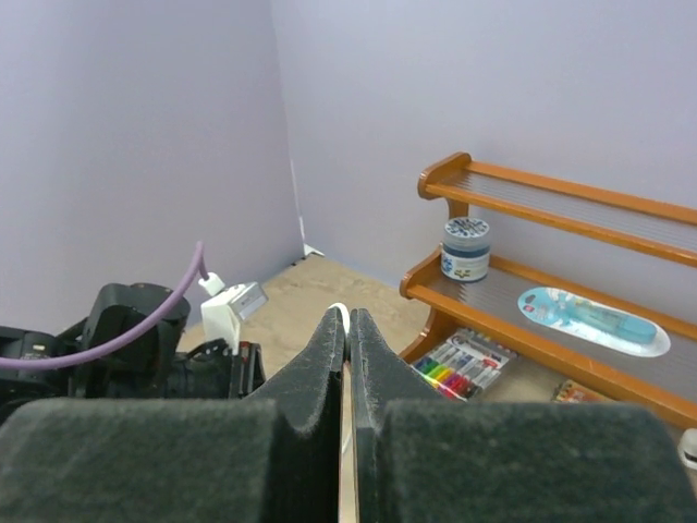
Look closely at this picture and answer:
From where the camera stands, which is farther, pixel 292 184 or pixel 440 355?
pixel 292 184

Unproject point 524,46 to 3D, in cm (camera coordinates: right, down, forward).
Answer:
(21.0, -25.7, 56.4)

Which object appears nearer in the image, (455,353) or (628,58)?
(628,58)

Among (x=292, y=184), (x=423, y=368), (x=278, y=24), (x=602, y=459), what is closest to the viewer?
(x=602, y=459)

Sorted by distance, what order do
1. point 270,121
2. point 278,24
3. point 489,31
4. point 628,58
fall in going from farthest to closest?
point 270,121 → point 278,24 → point 489,31 → point 628,58

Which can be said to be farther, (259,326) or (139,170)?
(259,326)

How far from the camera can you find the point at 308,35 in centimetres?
80.5

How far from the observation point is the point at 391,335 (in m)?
0.800

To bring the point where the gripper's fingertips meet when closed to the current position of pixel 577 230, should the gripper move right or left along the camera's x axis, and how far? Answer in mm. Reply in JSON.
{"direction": "right", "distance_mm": 237}

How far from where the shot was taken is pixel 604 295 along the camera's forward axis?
58.7cm

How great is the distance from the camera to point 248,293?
0.468 m

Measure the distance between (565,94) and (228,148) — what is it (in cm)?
56.9

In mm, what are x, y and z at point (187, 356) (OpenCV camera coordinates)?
(-151, 90, 445)

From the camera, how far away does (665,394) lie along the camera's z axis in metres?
0.454

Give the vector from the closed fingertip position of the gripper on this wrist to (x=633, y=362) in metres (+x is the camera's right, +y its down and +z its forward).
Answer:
(0.303, 0.089, 0.345)

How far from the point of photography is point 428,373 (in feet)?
2.195

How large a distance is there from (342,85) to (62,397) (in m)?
0.631

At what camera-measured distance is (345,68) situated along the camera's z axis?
0.777m

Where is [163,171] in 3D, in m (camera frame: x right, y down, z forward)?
(-0.307, -0.149, 0.789)

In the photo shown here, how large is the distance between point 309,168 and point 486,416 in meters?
0.945

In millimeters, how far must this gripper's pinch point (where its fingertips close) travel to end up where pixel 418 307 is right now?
721

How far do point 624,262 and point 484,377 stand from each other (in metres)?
0.235

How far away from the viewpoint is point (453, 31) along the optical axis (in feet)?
2.030

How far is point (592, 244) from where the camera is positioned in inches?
23.76

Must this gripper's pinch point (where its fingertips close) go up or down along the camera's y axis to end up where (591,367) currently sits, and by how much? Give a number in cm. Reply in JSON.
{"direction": "down", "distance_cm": 9.4}

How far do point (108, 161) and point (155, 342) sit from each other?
467 mm

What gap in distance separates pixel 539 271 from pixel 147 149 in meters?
0.626
